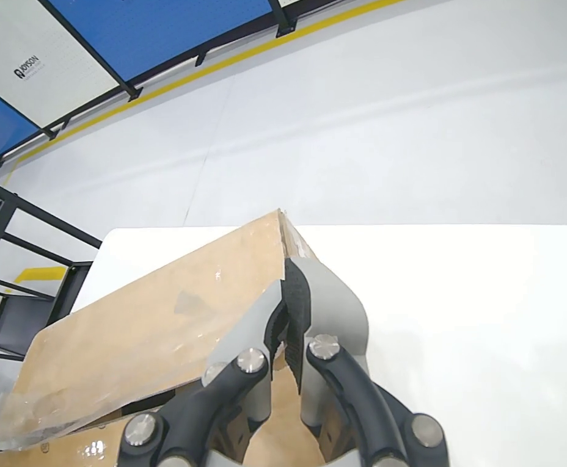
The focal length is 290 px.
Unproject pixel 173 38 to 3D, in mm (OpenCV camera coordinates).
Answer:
(-798, -1382, 2232)

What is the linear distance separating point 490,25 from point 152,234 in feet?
5.284

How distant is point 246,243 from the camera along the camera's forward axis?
213 millimetres

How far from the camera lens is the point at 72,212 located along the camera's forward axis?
6.966 ft

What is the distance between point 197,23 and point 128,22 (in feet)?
1.605

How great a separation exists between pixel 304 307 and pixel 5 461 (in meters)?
0.314

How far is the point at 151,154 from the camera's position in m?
1.992

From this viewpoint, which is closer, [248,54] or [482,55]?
[482,55]

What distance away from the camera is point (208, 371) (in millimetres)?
81

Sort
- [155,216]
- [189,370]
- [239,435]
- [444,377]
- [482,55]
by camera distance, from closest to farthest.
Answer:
[239,435] → [189,370] → [444,377] → [482,55] → [155,216]

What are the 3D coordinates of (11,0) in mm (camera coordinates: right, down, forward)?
(-1829, -1583, 2006)

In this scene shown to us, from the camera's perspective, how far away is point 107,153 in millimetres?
2320

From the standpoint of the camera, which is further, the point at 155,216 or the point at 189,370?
the point at 155,216

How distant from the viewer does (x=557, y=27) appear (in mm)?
1100

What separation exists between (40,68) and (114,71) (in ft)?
1.957

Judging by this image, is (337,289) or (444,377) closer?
(337,289)

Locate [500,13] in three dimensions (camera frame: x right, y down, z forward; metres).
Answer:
(0.944, -0.967, 1.271)

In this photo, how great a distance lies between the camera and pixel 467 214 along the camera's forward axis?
90.0 cm

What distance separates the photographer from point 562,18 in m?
1.111

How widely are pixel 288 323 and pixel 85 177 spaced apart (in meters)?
2.704

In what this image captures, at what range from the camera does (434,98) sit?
1.200 m

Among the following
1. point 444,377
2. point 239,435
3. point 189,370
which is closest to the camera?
point 239,435

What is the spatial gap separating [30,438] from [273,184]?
122.1 centimetres
